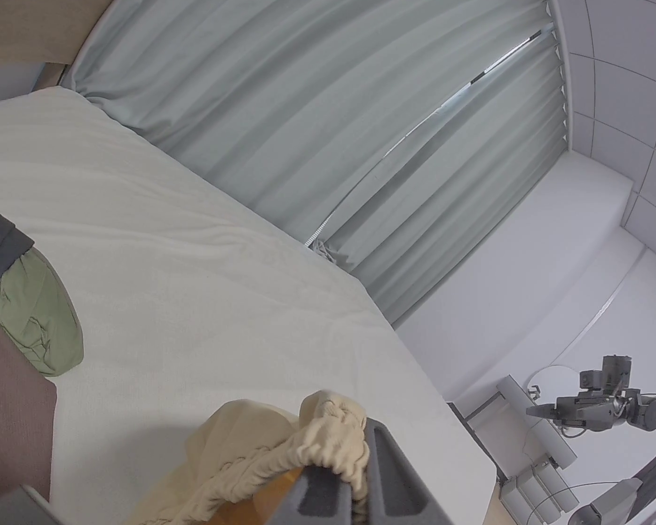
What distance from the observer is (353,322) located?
0.96 m

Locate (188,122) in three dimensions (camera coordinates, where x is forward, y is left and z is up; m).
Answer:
(0.888, 0.584, 0.591)

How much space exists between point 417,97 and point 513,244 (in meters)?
1.62

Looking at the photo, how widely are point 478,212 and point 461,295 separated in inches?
30.20

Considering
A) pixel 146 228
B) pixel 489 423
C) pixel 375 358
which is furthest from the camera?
pixel 489 423

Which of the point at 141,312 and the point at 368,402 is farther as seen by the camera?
the point at 368,402

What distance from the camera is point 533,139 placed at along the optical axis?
1.52 meters

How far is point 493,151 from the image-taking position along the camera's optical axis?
1.47 m

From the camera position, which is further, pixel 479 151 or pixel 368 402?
pixel 479 151

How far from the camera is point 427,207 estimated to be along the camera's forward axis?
161.0 centimetres

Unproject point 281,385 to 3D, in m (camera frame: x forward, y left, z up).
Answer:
(0.400, 0.086, -0.216)

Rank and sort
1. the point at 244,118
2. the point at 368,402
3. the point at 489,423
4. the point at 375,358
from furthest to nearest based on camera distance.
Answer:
the point at 489,423 → the point at 244,118 → the point at 375,358 → the point at 368,402

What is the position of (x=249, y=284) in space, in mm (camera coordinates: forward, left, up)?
(609, 199, -54)

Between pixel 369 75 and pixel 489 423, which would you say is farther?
pixel 489 423

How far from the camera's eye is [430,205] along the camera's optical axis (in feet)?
5.27

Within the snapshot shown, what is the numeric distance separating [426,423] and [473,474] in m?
0.28

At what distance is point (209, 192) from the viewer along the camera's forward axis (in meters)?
0.93

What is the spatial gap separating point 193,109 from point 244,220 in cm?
51.6

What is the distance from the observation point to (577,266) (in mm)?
1550

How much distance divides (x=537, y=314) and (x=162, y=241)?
8.438ft

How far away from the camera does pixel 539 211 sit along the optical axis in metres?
1.83

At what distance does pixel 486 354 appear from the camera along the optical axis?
1.79m

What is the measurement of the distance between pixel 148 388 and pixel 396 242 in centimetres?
165.2
